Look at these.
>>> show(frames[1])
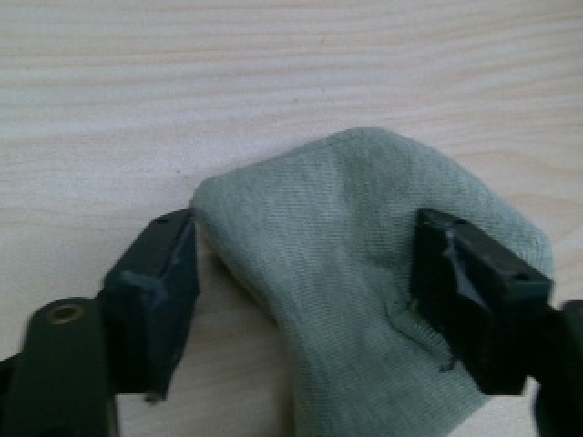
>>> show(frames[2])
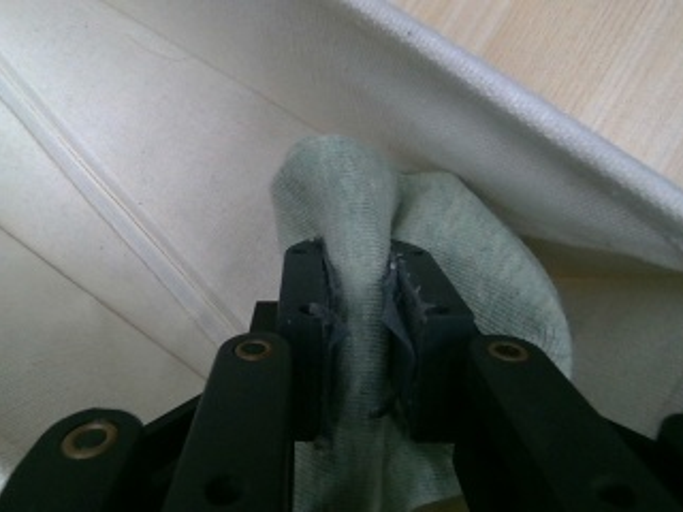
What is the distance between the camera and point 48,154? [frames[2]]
Around 17.1cm
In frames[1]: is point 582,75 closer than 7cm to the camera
Nope
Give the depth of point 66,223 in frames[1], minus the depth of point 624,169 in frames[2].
3.9cm
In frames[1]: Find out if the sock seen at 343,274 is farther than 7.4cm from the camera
Yep
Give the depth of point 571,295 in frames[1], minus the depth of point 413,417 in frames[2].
6.1cm
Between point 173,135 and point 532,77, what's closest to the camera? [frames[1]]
Point 173,135
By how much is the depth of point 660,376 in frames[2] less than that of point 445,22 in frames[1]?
8.5cm
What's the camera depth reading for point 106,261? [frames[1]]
Around 11.3cm
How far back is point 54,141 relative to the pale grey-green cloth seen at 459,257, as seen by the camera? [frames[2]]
Around 5.8cm
